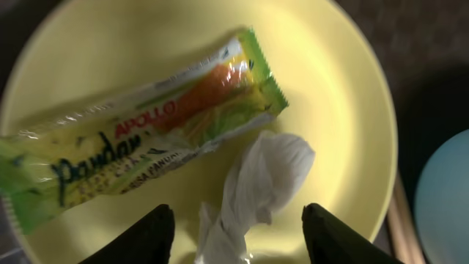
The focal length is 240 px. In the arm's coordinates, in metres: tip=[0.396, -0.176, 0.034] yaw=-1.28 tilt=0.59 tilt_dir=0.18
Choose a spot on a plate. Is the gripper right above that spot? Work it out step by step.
Plate: pixel (333, 88)
Where the gripper would land: (231, 210)
Gap right in the picture ≈ 0.058 m
Gap up in the picture ≈ 0.063 m
Picture right, in the arm's axes = (cos(yaw), sin(yaw)) = (cos(-1.28), sin(-1.28)) = (0.287, -0.958)
Picture up, in the arm's axes = (-sin(yaw), cos(yaw)) = (0.958, 0.287)
Move = gap right × picture right + gap up × picture up = 0.058 × (0.287, -0.958) + 0.063 × (0.958, 0.287) = (0.077, -0.037) m
Target = tip + move = (0.396, -0.176) + (0.077, -0.037) = (0.473, -0.213) m
Length of the move = √(0.077² + (-0.037)²) = 0.085 m
Lined up (within 0.02 m)? 0.085 ≥ 0.02, so no
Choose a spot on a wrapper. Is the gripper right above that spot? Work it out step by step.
Wrapper: pixel (147, 125)
Where the gripper would land: (231, 210)
Gap right in the picture ≈ -0.041 m
Gap up in the picture ≈ 0.040 m
Picture right, in the arm's axes = (cos(yaw), sin(yaw)) = (cos(-1.28), sin(-1.28)) = (0.287, -0.958)
Picture up, in the arm's axes = (-sin(yaw), cos(yaw)) = (0.958, 0.287)
Move = gap right × picture right + gap up × picture up = -0.041 × (0.287, -0.958) + 0.040 × (0.958, 0.287) = (0.027, 0.051) m
Target = tip + move = (0.396, -0.176) + (0.027, 0.051) = (0.423, -0.125) m
Length of the move = √(0.027² + 0.051²) = 0.058 m
Lined up (within 0.02 m)? 0.058 ≥ 0.02, so no
